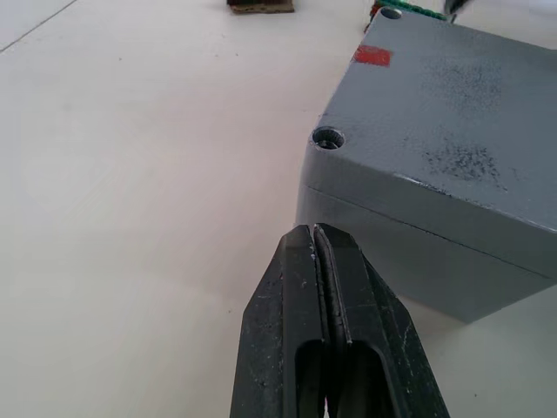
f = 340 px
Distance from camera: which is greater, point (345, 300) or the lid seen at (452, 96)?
The lid seen at (452, 96)
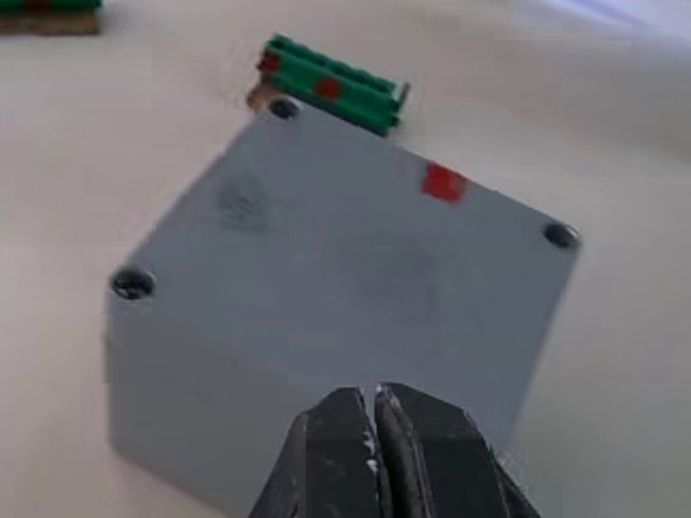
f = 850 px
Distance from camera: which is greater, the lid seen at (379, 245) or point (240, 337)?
The lid seen at (379, 245)
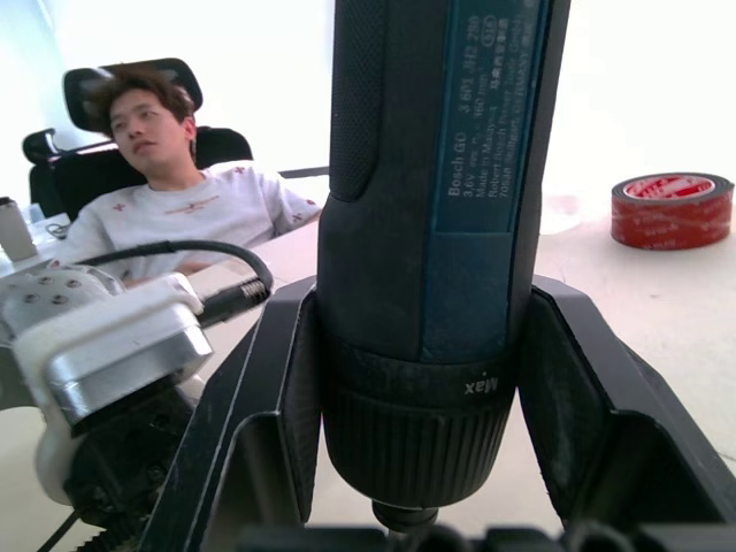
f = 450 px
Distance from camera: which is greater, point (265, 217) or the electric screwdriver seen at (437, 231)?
Point (265, 217)
